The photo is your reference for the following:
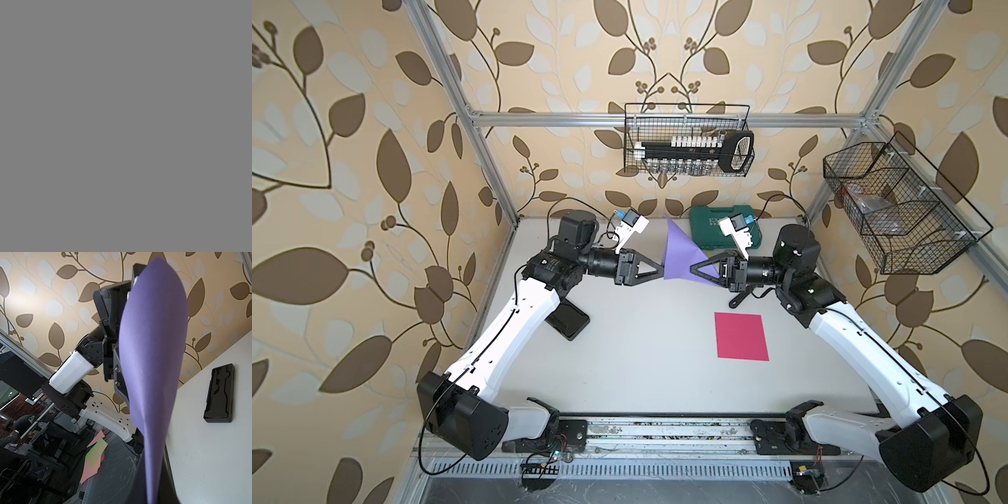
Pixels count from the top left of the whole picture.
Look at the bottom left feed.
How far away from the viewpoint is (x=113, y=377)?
0.208 meters

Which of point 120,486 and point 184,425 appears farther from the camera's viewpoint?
point 120,486

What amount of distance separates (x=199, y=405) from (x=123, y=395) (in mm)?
509

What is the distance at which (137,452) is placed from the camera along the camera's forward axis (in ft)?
1.883

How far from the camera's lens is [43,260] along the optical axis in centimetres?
62.7

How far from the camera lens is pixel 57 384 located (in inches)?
16.62

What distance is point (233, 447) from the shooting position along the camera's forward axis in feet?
1.200

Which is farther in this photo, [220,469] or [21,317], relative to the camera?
[21,317]

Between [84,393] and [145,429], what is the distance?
0.444 m

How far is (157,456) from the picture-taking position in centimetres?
6.6

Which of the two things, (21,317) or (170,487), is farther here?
(21,317)

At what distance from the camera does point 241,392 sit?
0.446 m

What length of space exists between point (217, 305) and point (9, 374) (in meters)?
1.152

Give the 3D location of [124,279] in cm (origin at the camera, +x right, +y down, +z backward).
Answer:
(-0.3, -40.0, -62.0)

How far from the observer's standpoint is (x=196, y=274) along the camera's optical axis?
576mm

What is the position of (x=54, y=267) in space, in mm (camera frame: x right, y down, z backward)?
(-284, -424, -632)

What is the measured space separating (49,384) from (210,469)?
1.695 ft
